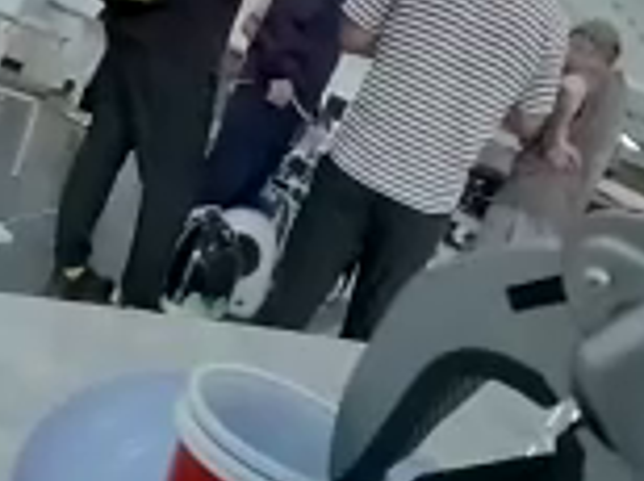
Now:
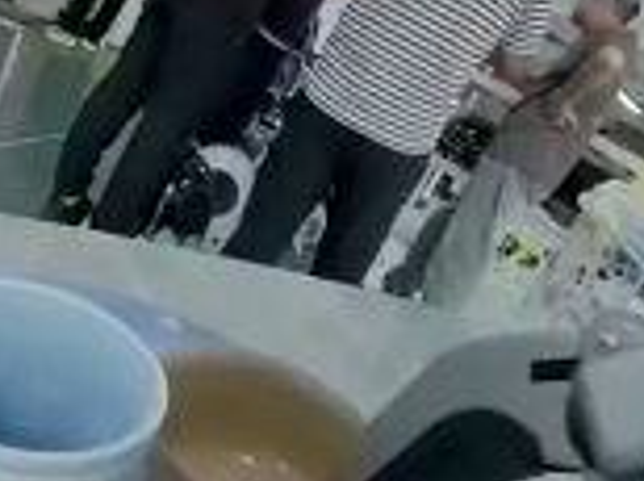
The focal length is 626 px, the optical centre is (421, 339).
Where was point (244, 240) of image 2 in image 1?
[275, 306]
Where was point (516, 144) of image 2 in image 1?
[524, 190]
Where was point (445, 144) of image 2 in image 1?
[463, 199]
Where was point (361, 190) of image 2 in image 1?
[389, 251]
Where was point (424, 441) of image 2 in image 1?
moved
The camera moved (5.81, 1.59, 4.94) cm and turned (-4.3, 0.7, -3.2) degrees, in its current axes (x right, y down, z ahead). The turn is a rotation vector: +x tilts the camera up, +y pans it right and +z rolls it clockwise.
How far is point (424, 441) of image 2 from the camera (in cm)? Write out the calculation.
Match in image 1: it moved, so can't triangulate
Depth by eye ≈ 18.8 cm
